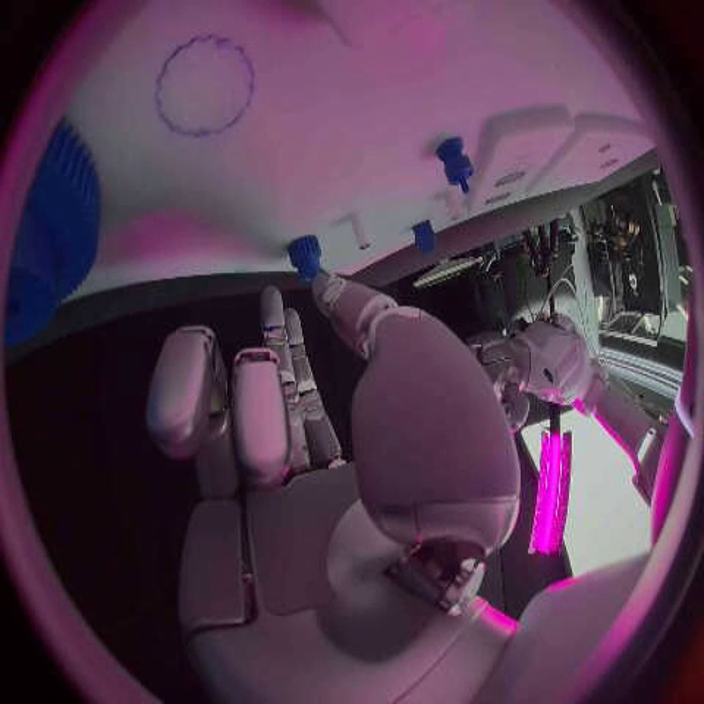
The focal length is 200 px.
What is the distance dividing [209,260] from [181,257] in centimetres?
1.9

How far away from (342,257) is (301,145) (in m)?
0.150

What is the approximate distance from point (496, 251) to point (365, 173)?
1.317 m

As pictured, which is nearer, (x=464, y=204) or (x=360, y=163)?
(x=360, y=163)

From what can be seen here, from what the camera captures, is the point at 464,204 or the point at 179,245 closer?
the point at 179,245

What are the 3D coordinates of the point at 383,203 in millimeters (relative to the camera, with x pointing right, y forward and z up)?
(26, 121, 83)

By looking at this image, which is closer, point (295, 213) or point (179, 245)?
point (179, 245)

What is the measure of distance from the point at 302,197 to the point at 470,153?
0.101 metres

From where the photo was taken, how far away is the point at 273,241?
0.115 meters

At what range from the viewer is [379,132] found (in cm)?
6.0

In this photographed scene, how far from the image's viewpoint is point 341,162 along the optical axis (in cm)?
7.2

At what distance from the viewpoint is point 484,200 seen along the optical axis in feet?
0.428

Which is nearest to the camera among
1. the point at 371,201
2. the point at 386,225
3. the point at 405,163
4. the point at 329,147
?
the point at 329,147

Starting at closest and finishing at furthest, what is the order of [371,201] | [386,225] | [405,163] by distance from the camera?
[405,163], [371,201], [386,225]

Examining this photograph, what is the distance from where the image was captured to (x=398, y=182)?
0.101 m

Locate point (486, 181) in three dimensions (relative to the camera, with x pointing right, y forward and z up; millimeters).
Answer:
(97, 98, 96)

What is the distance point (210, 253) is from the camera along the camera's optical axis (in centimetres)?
9.0

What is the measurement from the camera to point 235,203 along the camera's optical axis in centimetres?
6.8

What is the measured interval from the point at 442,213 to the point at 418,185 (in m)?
0.078

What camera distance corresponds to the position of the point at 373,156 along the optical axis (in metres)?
0.074

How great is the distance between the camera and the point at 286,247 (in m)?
0.130

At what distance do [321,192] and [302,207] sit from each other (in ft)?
0.042

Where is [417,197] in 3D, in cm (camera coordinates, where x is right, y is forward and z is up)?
(5.3, 12.5, 9.3)
